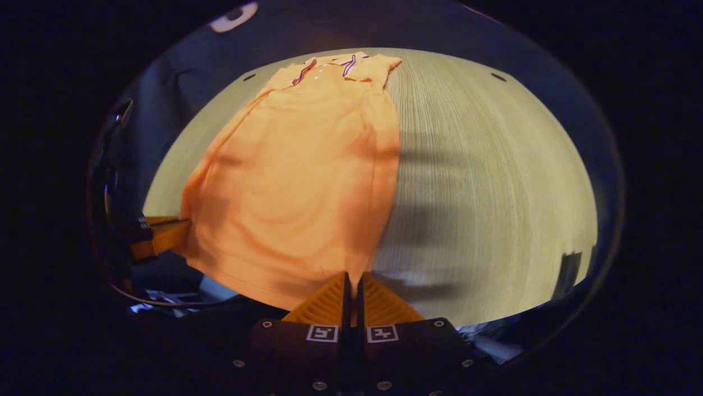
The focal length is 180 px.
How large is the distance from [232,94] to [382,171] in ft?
1.930

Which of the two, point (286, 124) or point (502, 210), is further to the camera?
point (286, 124)

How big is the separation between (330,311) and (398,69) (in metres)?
0.446

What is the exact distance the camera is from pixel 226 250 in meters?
0.156

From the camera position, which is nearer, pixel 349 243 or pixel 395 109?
pixel 349 243

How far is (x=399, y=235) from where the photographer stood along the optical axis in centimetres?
14.3

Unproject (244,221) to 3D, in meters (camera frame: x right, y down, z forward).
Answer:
(-0.113, 0.028, 0.166)

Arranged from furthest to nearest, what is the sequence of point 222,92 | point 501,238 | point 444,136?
point 222,92 → point 444,136 → point 501,238

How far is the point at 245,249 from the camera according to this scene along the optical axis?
154mm

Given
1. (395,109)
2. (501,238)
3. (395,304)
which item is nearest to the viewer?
(395,304)

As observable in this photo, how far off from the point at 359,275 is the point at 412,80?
358 millimetres

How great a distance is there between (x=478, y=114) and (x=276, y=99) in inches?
13.22

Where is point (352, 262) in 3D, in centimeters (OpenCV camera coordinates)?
(0.1, 5.9, 13.9)

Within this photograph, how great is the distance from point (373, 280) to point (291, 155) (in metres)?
0.168

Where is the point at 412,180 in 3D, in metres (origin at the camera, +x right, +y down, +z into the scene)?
(0.058, -0.019, 0.162)

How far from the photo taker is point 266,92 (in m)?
0.274

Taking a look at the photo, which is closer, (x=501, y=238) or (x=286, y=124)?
(x=501, y=238)

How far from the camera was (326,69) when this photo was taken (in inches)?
12.29

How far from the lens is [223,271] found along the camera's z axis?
0.483 feet

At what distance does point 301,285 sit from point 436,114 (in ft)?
0.896

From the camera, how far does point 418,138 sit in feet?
0.605

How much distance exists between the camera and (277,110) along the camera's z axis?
0.239 metres

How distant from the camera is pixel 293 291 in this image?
135 millimetres
